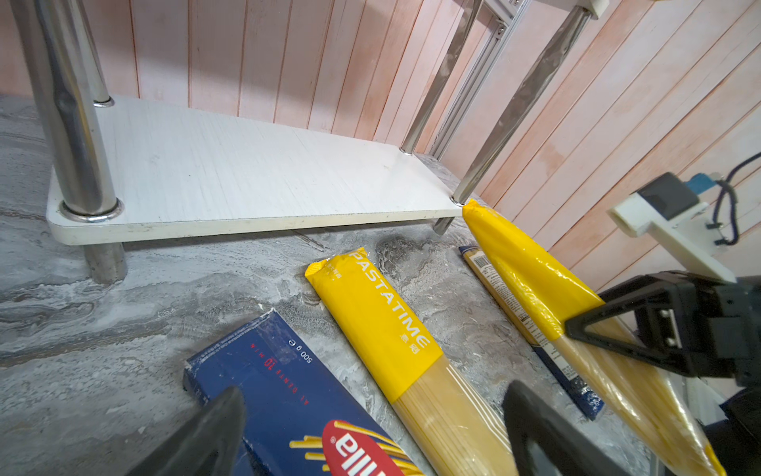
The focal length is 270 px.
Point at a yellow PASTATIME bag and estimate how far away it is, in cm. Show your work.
Location: (389, 338)
Edge pixels: (335, 256), (417, 379)
Apparent span = sqrt((417 - 335)^2 + (379 - 256)^2) = 148 px
Real span: about 14.6 cm
Depth = focal length * real span / apparent span = 270 * 14.6 / 148 = 26.6 cm
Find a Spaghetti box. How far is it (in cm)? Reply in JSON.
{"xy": [310, 432], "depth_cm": 16.8}
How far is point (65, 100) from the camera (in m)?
0.137
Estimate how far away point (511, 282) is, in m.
0.270
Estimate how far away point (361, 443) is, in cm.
17.4
